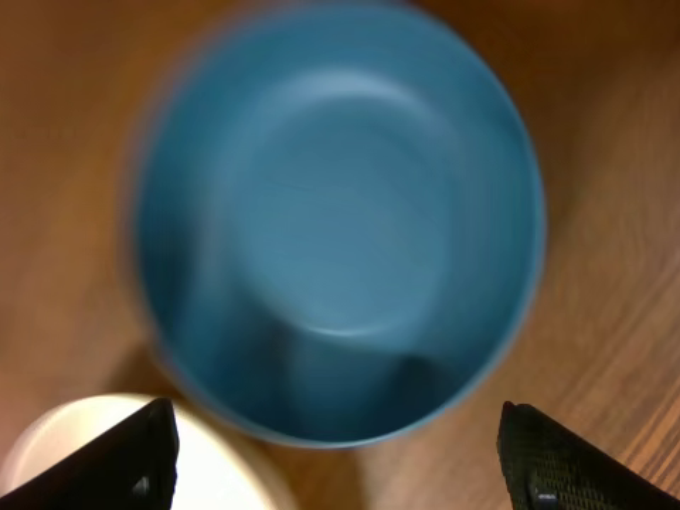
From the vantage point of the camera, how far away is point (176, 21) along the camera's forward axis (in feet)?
0.921

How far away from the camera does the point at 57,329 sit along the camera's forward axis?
0.319 meters

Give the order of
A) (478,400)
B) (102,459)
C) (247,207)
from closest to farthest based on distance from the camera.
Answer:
1. (102,459)
2. (478,400)
3. (247,207)

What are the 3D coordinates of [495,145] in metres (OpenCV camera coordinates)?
(0.071, -0.050, 0.208)

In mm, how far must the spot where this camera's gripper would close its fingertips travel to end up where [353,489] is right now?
181

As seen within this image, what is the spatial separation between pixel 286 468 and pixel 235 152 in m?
0.179

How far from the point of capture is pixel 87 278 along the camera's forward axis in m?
0.308

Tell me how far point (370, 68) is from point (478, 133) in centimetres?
6.1

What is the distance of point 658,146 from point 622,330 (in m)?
0.084

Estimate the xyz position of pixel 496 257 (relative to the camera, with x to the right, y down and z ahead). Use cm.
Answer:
(7.3, 0.1, 21.2)

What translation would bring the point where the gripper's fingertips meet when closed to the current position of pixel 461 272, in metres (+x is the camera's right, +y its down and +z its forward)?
(0.056, -0.026, 0.124)

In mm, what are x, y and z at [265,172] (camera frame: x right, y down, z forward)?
(-40, -44, 247)

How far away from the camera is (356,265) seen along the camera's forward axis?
0.779ft

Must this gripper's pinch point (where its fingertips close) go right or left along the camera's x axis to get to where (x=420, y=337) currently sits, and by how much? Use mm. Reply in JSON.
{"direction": "right", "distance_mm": 37}

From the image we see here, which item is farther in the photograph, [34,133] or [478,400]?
[34,133]

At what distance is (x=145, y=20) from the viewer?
28.8 cm

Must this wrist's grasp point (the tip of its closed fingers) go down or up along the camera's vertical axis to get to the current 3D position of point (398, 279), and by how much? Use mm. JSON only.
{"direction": "up", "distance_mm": 22}

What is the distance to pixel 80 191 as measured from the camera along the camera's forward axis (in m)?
0.309

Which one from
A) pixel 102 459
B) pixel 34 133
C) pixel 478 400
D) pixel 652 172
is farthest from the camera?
pixel 34 133

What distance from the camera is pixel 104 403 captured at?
0.268 metres

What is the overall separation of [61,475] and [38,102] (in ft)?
1.107

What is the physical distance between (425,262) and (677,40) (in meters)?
0.147

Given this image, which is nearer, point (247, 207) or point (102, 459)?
point (102, 459)

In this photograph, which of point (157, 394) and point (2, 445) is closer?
point (157, 394)

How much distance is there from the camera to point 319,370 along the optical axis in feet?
0.769

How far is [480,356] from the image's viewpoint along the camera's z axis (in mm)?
206
